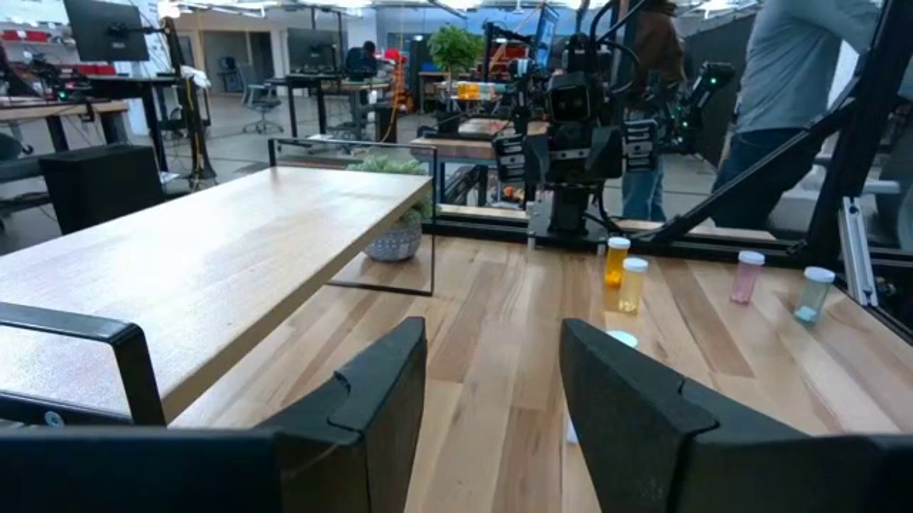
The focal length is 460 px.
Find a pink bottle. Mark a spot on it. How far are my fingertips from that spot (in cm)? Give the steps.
Where the fingertips would meet: pixel (502, 341), depth ≈ 11.0 cm
Pink bottle: pixel (749, 257), depth ≈ 56.0 cm
Ahead = object depth − fingertip depth = 56.0 − 11.0 = 45.0 cm
Right of the fingertips ≈ 34.4 cm
Down from the fingertips ≈ -2.3 cm
Straight-line distance = √(ahead² + right² + down²) = √(45.0² + 34.4² + (-2.3)²) = 56.7 cm
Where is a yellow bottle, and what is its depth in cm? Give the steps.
Pixel: (619, 244)
Edges: (614, 287), (619, 239)
Apparent size = √((619 − 614)² + (287 − 239)²) = 48 px
True size ≈ 6.5 cm
Distance = focal length × true size / apparent size = 460 × 6.5 / 48 = 62.3 cm
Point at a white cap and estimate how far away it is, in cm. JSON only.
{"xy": [819, 275], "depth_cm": 51.2}
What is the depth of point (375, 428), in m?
0.060
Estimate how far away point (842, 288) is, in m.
0.616
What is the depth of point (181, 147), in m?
4.507
